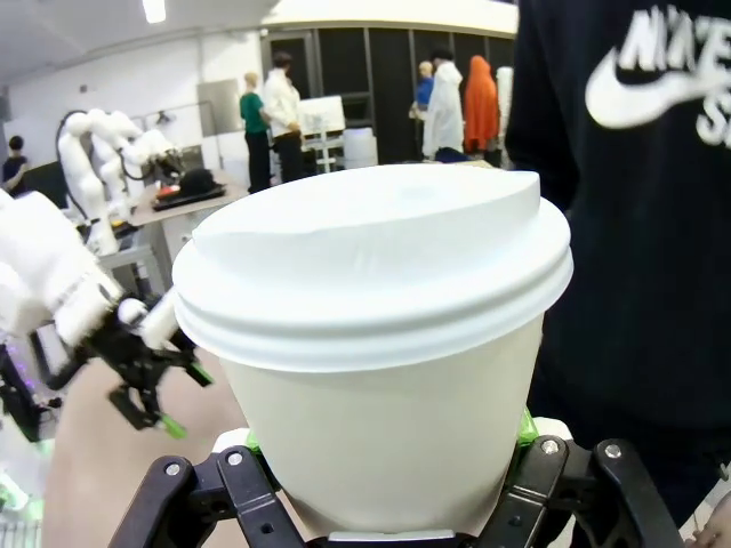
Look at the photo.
Q1. Estimate the distance between the camera and pixel (81, 348).
A1. 14.7 inches

Q2. Is pixel (10, 365) nearer to the camera than pixel (344, 348), or the other way round?
A2. pixel (344, 348)

Q3. What's the z-distance of the cup at (377, 344) from the camera?
A3. 2.5 inches

Q4. Camera-to-pixel (197, 136) range?
A4. 217.7 inches

Q5. what depth is pixel (379, 46) at
A5. 232.9 inches

